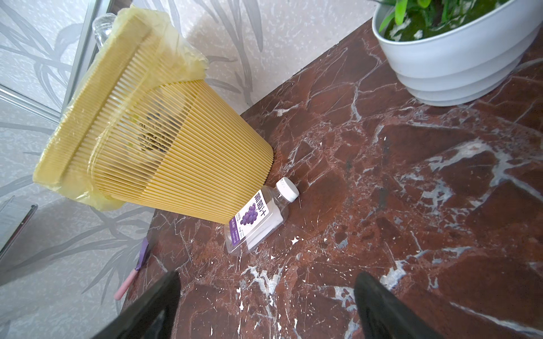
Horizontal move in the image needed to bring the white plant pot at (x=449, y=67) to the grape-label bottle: left.
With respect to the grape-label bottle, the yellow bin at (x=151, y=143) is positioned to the left in the frame.
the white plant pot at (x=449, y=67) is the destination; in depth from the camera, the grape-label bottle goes closer
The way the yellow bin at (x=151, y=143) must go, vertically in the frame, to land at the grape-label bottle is down.
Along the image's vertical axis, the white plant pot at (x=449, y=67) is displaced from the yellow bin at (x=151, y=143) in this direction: up.
